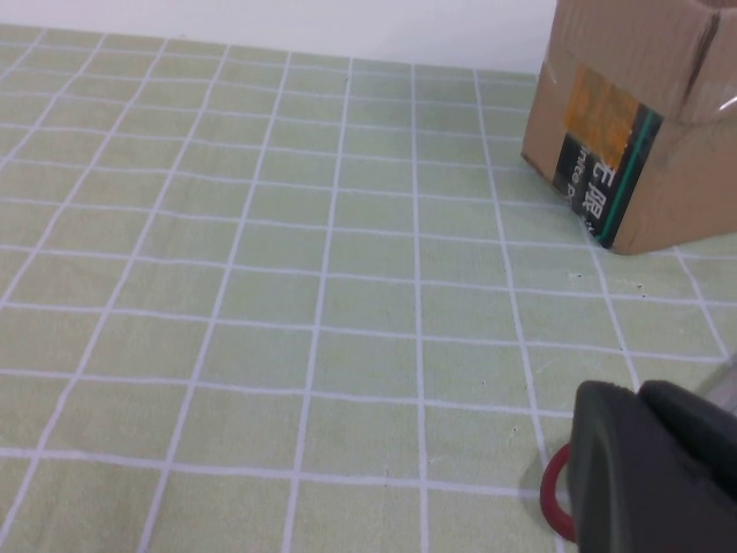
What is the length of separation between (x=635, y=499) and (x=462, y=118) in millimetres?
454

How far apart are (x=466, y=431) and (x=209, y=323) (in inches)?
5.03

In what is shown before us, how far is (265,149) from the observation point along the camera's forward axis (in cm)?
45.0

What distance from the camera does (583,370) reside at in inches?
12.51

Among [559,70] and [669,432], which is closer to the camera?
[669,432]

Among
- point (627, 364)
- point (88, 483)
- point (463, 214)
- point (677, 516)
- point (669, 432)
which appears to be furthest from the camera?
point (463, 214)

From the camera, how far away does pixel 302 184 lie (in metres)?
0.42

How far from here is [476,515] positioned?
258 millimetres

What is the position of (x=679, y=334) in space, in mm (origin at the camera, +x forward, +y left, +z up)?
(340, -152, -21)

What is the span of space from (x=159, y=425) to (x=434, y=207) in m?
0.21

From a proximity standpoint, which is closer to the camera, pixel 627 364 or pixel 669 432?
pixel 669 432

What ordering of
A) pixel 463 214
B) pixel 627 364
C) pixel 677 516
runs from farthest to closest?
pixel 463 214 > pixel 627 364 > pixel 677 516

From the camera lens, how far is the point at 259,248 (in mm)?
371

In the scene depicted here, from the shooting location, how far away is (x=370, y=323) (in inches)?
13.09

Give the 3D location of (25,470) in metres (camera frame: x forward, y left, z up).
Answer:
(0.260, 0.125, -0.066)

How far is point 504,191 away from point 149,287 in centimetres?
21.9

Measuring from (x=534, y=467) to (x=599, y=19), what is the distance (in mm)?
226

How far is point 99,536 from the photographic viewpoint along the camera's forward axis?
24.2 centimetres

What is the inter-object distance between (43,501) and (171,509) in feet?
0.15

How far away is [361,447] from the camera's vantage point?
0.910 ft

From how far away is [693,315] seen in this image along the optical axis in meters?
0.35

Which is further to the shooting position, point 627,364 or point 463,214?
point 463,214

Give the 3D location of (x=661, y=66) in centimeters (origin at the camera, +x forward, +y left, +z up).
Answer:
(32.0, -13.5, 10.3)
